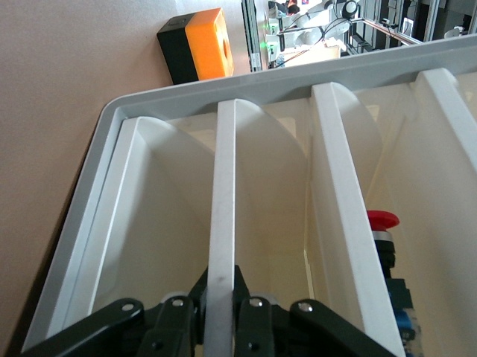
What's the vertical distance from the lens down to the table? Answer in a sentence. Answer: It's 12.8 cm up.
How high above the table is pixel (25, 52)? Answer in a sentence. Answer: Its height is 0.0 cm.
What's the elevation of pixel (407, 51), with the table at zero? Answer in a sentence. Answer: It's 20.6 cm up.
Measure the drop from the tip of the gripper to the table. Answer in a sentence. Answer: I'd estimate 8.4 cm.
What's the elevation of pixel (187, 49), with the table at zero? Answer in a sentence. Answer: Its height is 2.8 cm.
